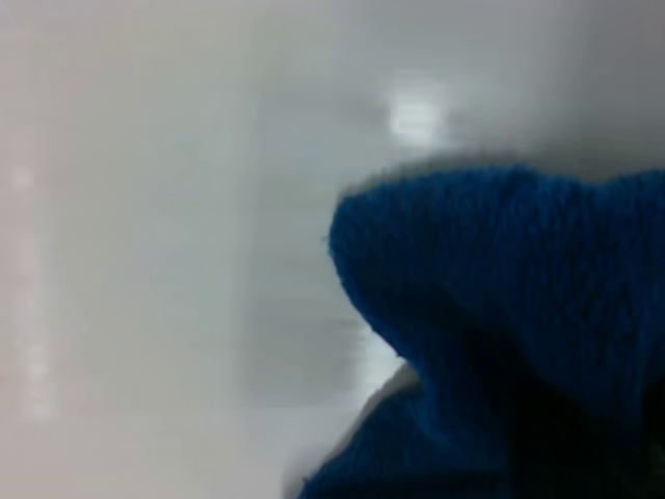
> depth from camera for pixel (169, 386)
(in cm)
About 13.3 centimeters.
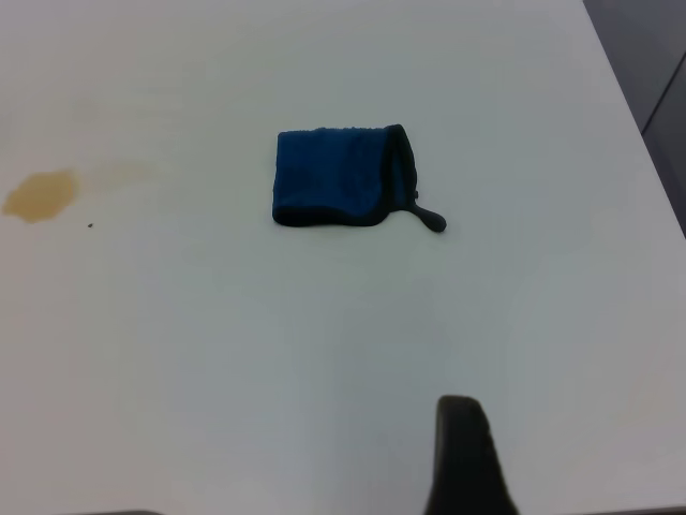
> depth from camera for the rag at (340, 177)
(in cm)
About 57.5 centimeters.
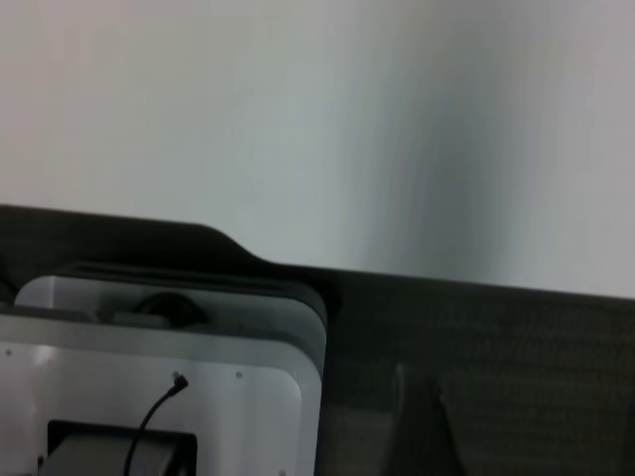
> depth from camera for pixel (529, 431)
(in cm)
About 125.4 centimeters.
